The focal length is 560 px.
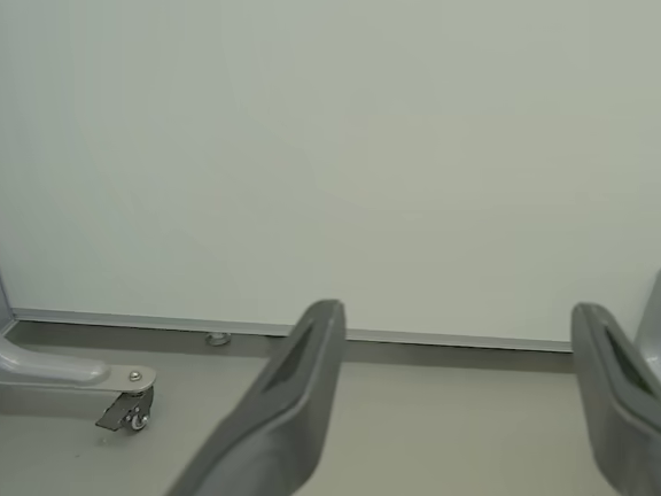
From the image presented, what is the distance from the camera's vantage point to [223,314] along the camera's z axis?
85.6 cm

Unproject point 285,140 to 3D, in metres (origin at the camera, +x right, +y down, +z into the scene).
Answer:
(-0.051, -0.131, 0.728)

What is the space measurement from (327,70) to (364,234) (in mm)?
215

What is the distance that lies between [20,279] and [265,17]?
19.68 inches

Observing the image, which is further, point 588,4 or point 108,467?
point 108,467

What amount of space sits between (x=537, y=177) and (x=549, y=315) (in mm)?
225

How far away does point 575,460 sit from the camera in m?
0.71

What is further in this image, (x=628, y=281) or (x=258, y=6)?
(x=628, y=281)

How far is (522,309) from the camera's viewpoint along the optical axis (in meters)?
0.81

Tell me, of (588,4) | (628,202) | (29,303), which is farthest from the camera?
(29,303)

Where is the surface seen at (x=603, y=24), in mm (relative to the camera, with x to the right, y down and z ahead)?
(315, -262, 624)

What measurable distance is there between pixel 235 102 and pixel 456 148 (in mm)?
270

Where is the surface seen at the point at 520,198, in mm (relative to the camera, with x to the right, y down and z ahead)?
(254, -69, 730)

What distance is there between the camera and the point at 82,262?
83.4 centimetres

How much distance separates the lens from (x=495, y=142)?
0.70 m

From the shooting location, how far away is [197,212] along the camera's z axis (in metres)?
0.79

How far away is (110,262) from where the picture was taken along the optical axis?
2.723ft

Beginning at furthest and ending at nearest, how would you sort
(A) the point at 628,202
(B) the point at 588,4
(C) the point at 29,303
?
(C) the point at 29,303, (A) the point at 628,202, (B) the point at 588,4

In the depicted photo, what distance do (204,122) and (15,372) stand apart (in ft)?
1.25

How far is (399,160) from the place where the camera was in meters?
0.72

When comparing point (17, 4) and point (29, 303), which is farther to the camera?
point (29, 303)

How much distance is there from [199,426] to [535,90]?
2.027 feet

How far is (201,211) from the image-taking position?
782 mm
